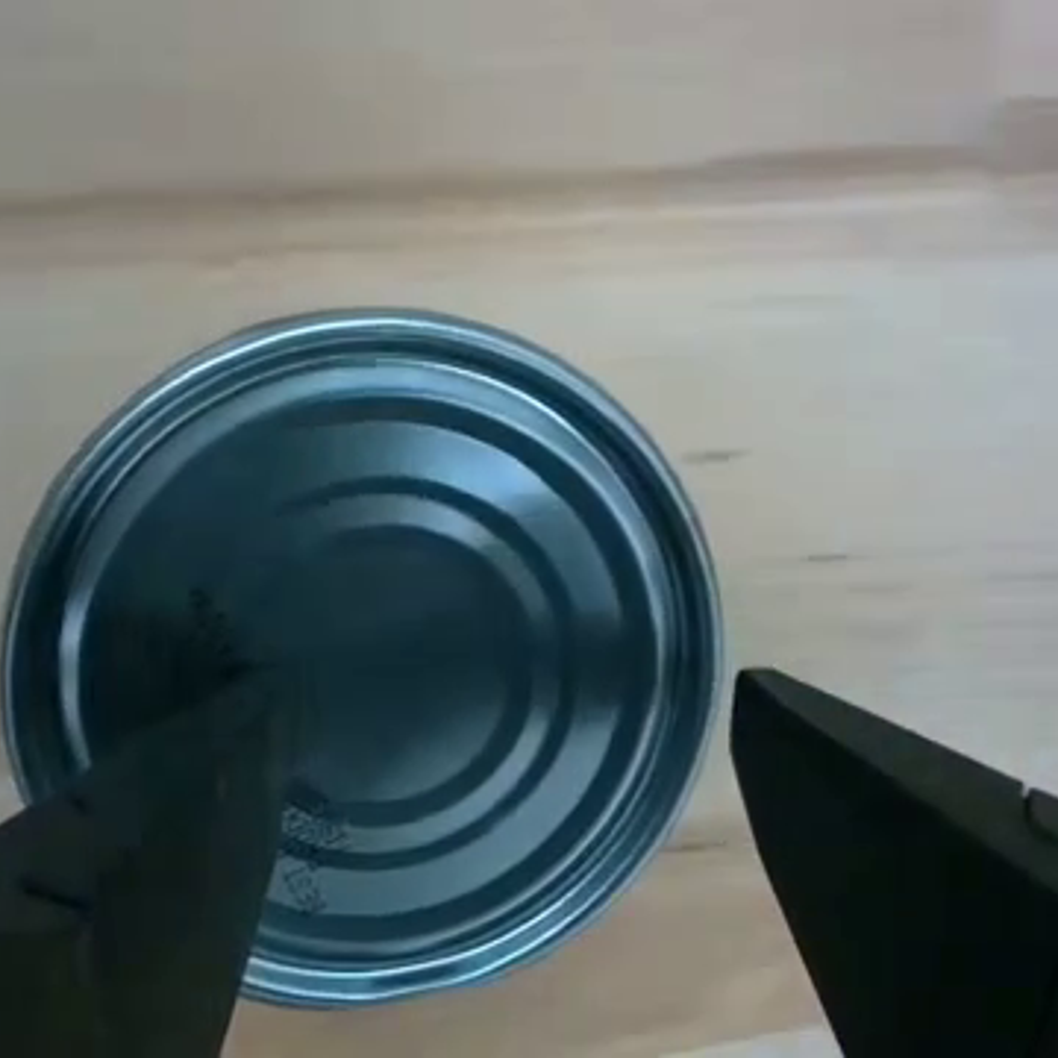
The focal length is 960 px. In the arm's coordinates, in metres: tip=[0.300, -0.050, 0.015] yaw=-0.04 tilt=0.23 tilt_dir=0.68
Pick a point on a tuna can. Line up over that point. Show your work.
Tuna can: pixel (360, 645)
Spot straight below the gripper: (490, 662)
Offset right in the picture ≈ -0.017 m
Offset up in the picture ≈ 0.003 m
Picture right, in the arm's axes = (cos(yaw), sin(yaw)) = (cos(-0.04), sin(-0.04)) = (0.999, -0.040)
Picture up, in the arm's axes = (-sin(yaw), cos(yaw)) = (0.040, 0.999)
Move = offset right × picture right + offset up × picture up = -0.017 × (0.999, -0.040) + 0.003 × (0.040, 0.999) = (-0.017, 0.004) m
New position = tip + move = (0.300, -0.050) + (-0.017, 0.004) = (0.283, -0.046) m
Distance to move = √((-0.017)² + 0.004²) = 0.017 m
Lined up already (within 0.02 m)? 0.017 < 0.02, so yes
